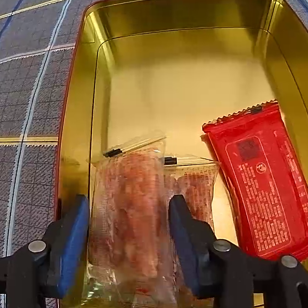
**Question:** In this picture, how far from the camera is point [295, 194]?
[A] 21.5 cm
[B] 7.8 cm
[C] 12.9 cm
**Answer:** [C] 12.9 cm

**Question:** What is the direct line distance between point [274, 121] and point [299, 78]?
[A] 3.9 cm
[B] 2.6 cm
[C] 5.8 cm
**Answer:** [C] 5.8 cm

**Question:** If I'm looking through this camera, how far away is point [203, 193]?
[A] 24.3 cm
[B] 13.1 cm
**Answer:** [B] 13.1 cm

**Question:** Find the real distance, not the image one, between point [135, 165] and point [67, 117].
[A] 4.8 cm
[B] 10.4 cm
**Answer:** [A] 4.8 cm

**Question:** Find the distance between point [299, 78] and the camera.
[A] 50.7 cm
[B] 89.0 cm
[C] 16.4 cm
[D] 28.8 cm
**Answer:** [C] 16.4 cm

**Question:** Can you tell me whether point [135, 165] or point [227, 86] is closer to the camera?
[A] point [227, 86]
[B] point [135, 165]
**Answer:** [B] point [135, 165]

